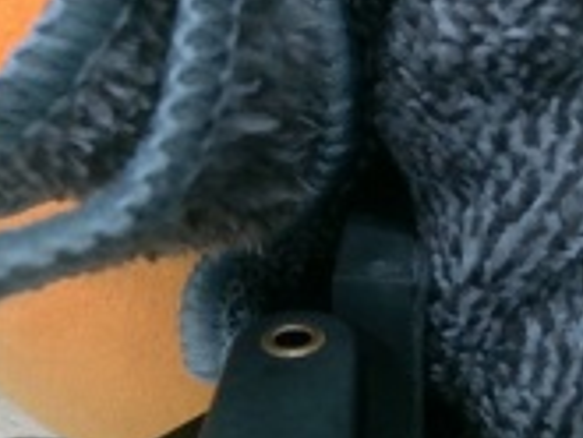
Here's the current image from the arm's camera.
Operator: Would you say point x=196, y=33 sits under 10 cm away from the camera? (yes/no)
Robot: yes
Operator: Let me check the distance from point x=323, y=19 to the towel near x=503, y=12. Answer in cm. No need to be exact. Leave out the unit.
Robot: 2
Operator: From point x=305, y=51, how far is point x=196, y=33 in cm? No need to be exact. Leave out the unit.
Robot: 1
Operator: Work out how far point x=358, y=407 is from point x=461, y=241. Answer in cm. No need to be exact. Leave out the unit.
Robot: 2
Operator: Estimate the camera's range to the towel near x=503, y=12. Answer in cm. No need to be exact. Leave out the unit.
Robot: 7
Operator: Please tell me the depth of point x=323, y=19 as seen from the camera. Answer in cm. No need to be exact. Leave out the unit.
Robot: 8
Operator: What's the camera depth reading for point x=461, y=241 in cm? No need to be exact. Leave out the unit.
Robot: 8
